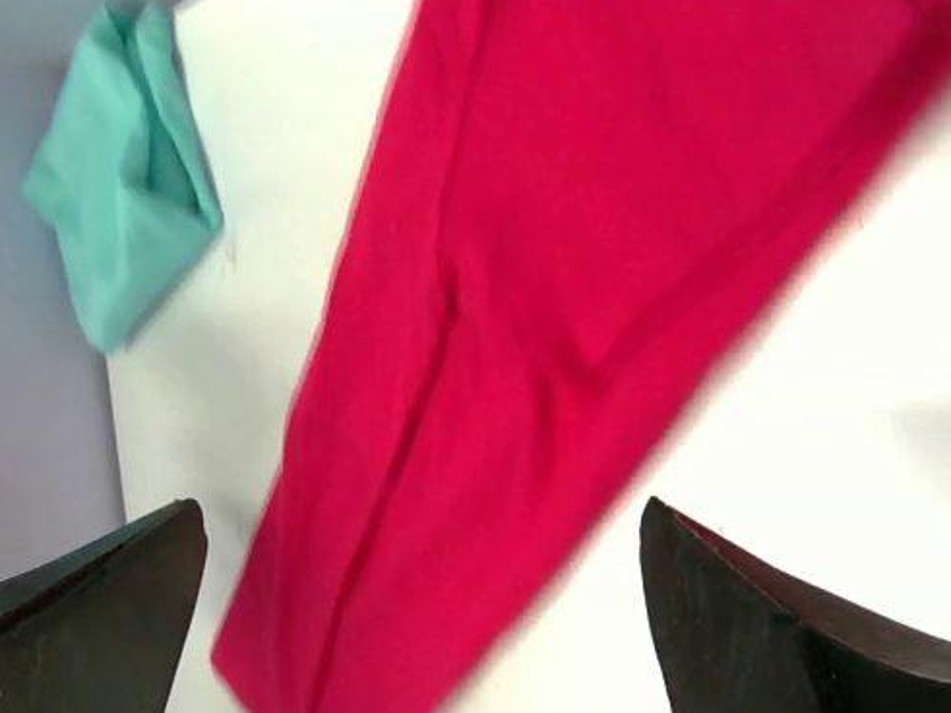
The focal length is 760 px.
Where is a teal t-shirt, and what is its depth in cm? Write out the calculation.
Pixel: (121, 179)
Edges: (81, 37), (151, 315)
Size in pixels = sqrt((151 - 81)^2 + (315 - 37)^2) = 287 px
Physical size: about 20.9 cm
Depth = focal length * physical size / size in pixels = 760 * 20.9 / 287 = 55.3 cm
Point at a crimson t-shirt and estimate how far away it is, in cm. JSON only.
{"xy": [566, 295], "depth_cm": 33.4}
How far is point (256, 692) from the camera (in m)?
0.607
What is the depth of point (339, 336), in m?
0.460
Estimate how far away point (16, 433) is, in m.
0.690
